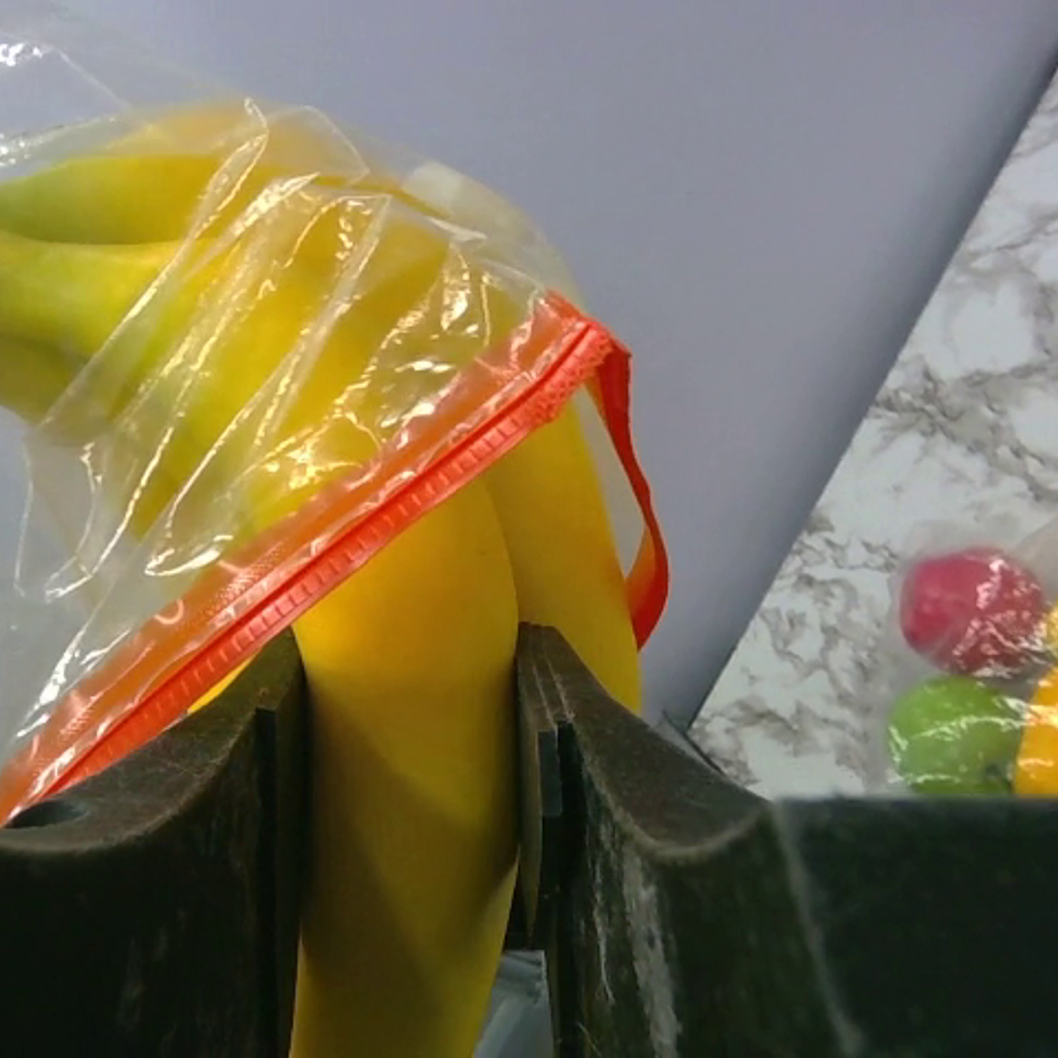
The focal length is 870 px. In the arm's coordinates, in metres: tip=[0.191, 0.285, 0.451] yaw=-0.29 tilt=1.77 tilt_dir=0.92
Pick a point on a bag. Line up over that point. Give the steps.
Bag: at (131, 342)
Where the gripper would land: (420, 639)
Error right in the image ≈ 0.020 m, ignoring height (the point only appears left of the landing spot because of the viewpoint)
Error up in the image ≈ 0.009 m
Image right, in the arm's axes = (cos(yaw), sin(yaw)) = (cos(-0.29), sin(-0.29)) = (0.958, -0.286)
Image up, in the arm's axes = (-sin(yaw), cos(yaw)) = (0.286, 0.958)
Move = error right × image right + error up × image up = 0.020 × (0.958, -0.286) + 0.009 × (0.286, 0.958) = (0.022, 0.003) m
Goal = tip + move = (0.191, 0.285) + (0.022, 0.003) = (0.213, 0.288) m
Length of the move = √(0.022² + 0.003²) = 0.022 m
Lined up already (within 0.02 m)? 0.022 ≥ 0.02, so no
